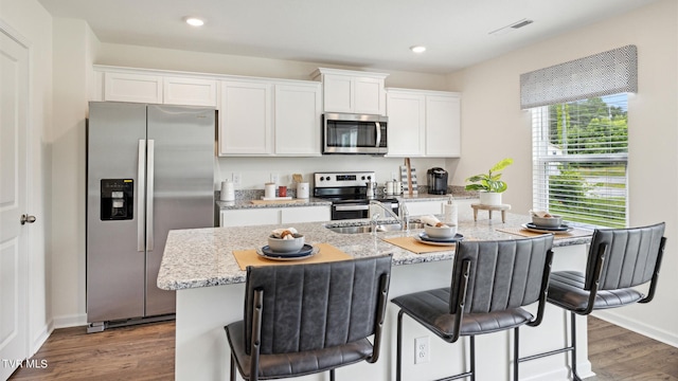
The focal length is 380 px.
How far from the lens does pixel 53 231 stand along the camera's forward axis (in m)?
3.01

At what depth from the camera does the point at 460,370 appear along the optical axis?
196 centimetres

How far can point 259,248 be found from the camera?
1.65 m

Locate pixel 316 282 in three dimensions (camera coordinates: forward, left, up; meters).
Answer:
(1.14, 0.07, -0.28)

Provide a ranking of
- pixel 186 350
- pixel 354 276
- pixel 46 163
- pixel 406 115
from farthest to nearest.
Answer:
pixel 406 115 > pixel 46 163 > pixel 186 350 > pixel 354 276

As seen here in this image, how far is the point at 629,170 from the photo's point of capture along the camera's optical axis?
9.73 ft

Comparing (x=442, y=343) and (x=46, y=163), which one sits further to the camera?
(x=46, y=163)

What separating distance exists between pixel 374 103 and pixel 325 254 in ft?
10.0

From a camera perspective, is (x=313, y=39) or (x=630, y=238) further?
(x=313, y=39)

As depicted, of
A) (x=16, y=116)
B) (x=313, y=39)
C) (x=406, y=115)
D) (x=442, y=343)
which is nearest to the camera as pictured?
(x=442, y=343)

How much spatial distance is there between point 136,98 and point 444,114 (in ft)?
11.2

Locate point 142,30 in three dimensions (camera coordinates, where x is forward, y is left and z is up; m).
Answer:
(3.29, 1.70, 1.39)

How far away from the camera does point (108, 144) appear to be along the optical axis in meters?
2.98

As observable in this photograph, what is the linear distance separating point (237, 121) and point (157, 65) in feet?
3.19

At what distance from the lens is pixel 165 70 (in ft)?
11.8

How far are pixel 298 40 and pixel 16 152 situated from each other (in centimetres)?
236

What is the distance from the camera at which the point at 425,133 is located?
15.2 ft

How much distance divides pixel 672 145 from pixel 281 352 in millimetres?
3058

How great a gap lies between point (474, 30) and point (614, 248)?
7.88 ft

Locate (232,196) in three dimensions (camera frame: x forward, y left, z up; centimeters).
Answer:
(389, 109, -6)

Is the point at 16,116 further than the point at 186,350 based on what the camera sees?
Yes

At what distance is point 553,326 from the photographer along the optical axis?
7.09 feet

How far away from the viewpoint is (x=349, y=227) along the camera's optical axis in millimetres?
2354
